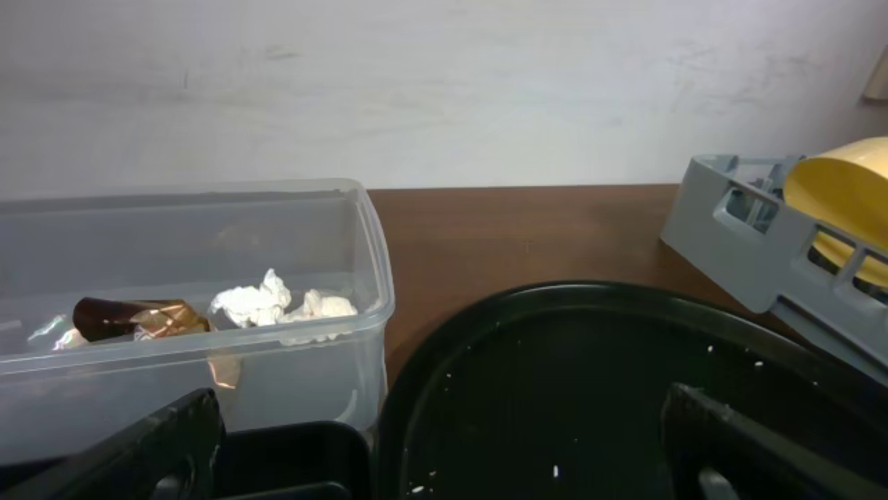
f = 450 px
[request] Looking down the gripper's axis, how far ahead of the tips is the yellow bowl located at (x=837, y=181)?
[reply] About 9.8 inches
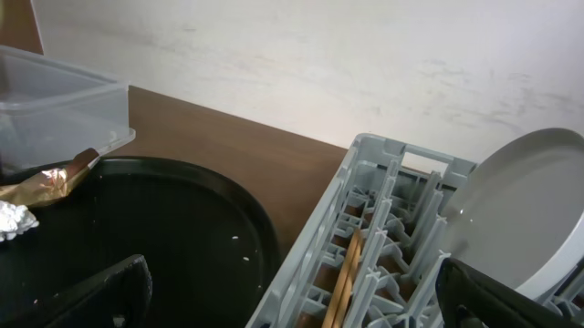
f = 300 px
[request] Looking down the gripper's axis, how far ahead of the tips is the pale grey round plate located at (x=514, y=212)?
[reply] About 6.1 inches
